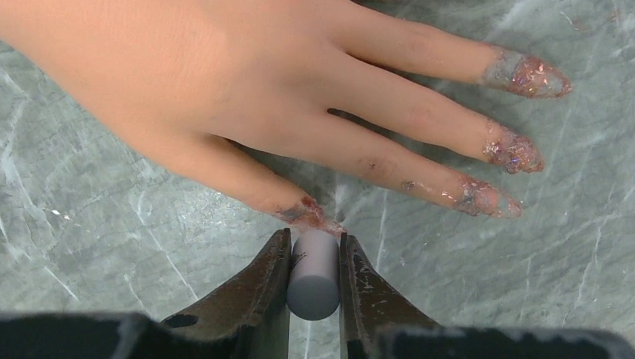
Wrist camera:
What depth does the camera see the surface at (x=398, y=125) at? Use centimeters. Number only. 14.4
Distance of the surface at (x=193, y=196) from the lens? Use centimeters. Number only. 17.4
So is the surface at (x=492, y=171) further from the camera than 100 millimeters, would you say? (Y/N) Y
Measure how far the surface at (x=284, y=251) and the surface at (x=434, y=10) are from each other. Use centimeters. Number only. 9.8
